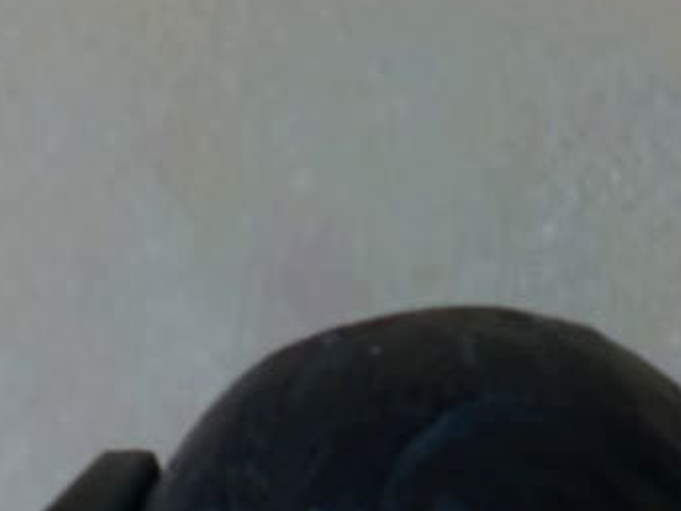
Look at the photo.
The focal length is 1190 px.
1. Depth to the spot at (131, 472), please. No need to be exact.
Looks like 10 centimeters.
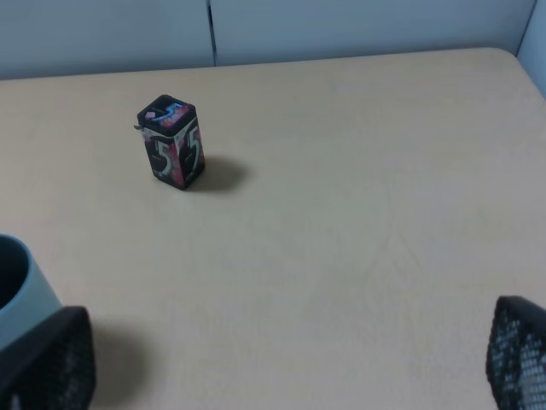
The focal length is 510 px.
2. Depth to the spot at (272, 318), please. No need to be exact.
Looks like 41 centimeters.
